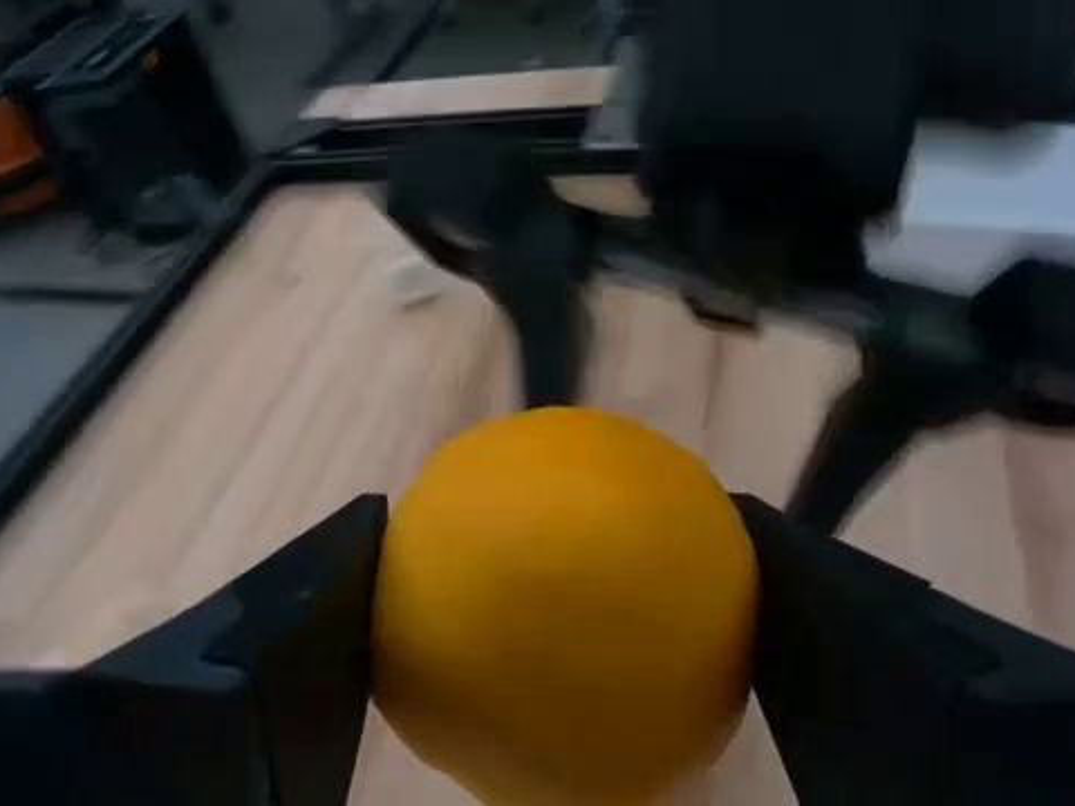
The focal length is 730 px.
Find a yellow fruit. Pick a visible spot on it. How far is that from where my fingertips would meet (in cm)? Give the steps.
Where the fingertips would meet: at (567, 536), depth ≈ 11.0 cm
Yellow fruit: at (567, 589), depth ≈ 7.8 cm
Ahead = object depth − fingertip depth = 7.8 − 11.0 = -3.2 cm
Right of the fingertips ≈ -0.3 cm
Down from the fingertips ≈ 0.0 cm
Straight-line distance = √(ahead² + right² + down²) = √((-3.2)² + (-0.3)² + 0.0²) = 3.2 cm
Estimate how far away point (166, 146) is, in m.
2.092
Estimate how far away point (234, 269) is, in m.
0.562
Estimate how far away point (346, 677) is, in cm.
8.3
